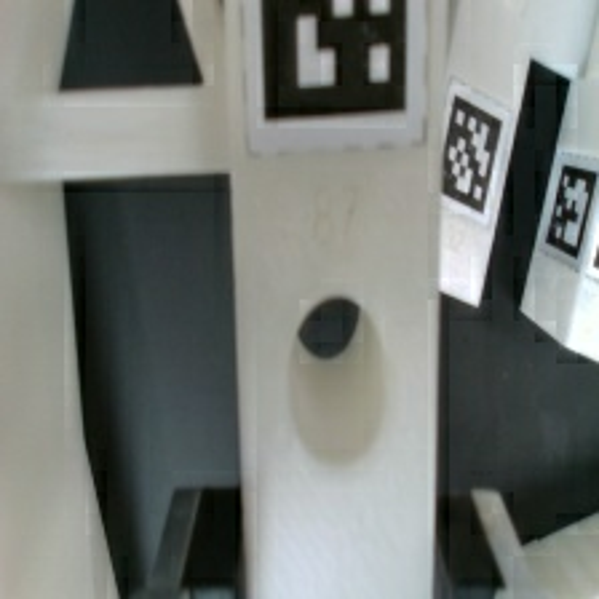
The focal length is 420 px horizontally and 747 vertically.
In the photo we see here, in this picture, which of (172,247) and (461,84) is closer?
(461,84)

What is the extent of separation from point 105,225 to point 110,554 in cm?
8.7

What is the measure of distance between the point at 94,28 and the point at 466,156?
0.483 feet

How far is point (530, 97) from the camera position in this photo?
0.18 m

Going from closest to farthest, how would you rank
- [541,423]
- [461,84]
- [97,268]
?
[461,84] → [97,268] → [541,423]

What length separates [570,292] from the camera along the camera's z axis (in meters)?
0.17

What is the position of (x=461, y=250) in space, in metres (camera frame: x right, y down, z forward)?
(0.060, -0.010, 0.161)

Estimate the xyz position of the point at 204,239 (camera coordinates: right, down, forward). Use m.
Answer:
(-0.043, -0.013, 0.182)

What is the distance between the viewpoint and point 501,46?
152mm

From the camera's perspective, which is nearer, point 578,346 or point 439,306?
point 578,346

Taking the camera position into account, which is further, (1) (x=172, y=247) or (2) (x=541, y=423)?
(2) (x=541, y=423)

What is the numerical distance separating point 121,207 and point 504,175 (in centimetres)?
15.3

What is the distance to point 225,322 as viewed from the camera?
0.616ft

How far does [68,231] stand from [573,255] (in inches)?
8.20

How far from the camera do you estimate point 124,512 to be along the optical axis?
19.6 cm

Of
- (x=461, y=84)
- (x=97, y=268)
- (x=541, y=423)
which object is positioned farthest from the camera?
(x=541, y=423)

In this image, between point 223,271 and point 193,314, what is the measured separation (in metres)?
0.02

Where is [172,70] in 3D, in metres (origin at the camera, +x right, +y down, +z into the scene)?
(-0.054, -0.052, 0.173)

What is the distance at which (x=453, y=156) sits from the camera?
156 millimetres

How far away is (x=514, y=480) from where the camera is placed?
0.21 m

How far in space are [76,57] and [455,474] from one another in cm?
19.8

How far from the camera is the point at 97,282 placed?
0.18 meters

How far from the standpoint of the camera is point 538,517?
0.21 metres
